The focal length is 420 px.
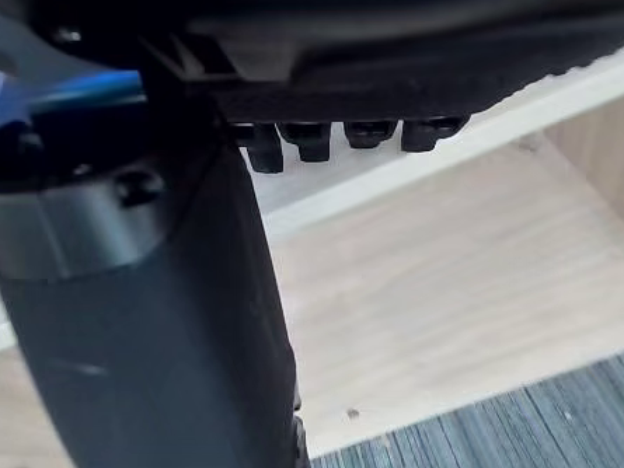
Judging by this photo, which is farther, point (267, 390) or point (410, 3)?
point (267, 390)

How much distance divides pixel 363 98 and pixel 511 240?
0.442 metres

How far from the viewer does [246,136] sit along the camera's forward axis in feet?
0.369

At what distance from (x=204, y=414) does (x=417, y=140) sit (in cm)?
11.0

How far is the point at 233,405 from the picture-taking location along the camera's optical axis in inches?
2.24

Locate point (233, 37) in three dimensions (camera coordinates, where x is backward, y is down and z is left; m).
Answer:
(-0.049, -0.022, 0.009)

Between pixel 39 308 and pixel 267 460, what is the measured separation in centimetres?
3.8

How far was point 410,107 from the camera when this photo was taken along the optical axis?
6.8cm

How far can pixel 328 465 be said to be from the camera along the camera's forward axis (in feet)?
1.726

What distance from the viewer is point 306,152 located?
13.7 cm

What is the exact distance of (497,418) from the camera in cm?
49.8

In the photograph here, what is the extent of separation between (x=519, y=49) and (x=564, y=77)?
0.314ft

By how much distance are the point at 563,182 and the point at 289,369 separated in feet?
1.435

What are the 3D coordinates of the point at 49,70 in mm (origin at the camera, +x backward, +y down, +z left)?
(-56, -21, 33)

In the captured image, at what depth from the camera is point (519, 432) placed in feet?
1.593

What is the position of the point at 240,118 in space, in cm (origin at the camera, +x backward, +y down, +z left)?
(-7.1, -1.9, 1.2)

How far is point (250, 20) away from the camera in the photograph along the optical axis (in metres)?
0.046

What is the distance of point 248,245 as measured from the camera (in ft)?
0.205

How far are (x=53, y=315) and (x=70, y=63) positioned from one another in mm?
31
